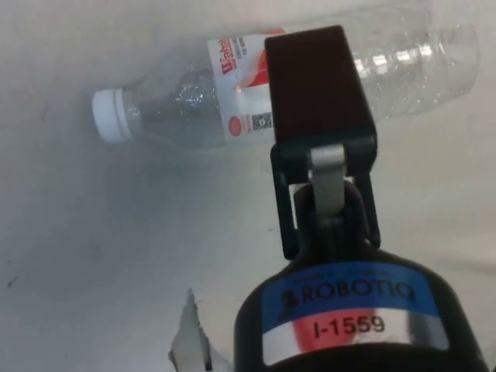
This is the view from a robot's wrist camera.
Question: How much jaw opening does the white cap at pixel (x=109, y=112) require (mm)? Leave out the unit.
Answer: 18

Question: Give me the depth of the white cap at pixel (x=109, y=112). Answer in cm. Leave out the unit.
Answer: 27.2

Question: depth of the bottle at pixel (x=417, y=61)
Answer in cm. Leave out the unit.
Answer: 26.6

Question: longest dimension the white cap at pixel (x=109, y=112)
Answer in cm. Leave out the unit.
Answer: 3.0

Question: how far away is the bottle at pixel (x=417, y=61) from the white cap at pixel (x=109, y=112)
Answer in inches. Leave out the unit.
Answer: 6.9

